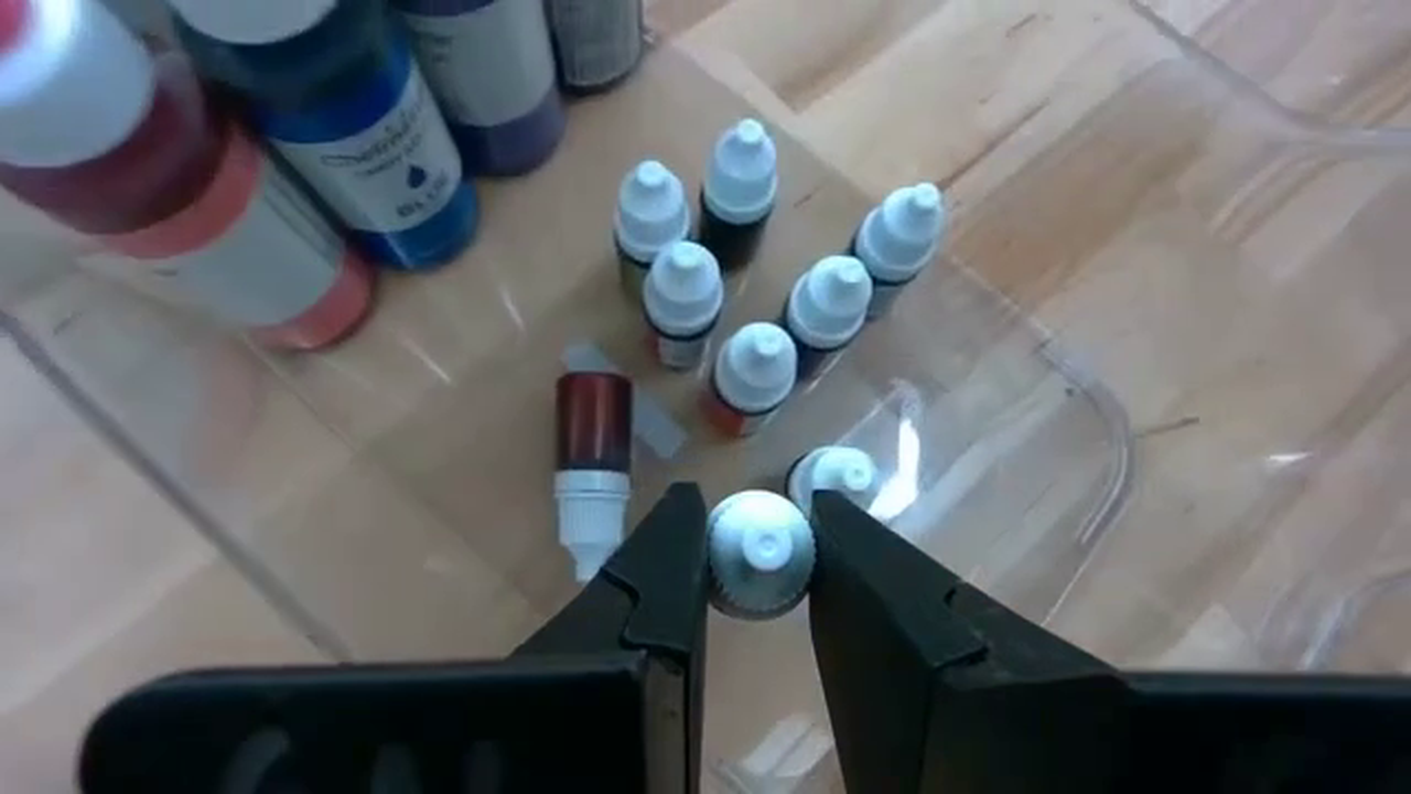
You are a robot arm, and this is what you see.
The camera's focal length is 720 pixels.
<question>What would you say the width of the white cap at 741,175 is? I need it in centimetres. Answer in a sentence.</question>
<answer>The breadth of the white cap at 741,175 is about 1.6 cm.</answer>
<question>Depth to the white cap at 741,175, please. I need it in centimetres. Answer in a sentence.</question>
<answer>The white cap at 741,175 is at a depth of 16.1 cm.</answer>
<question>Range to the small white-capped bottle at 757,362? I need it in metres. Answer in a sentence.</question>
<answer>In camera coordinates, the small white-capped bottle at 757,362 has a depth of 0.149 m.</answer>
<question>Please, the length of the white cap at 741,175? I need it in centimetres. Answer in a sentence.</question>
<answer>At full length, the white cap at 741,175 measures close to 2.3 cm.</answer>
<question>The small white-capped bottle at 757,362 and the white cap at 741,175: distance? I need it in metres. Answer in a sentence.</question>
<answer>The small white-capped bottle at 757,362 and the white cap at 741,175 sit about 0.045 m from each other.</answer>
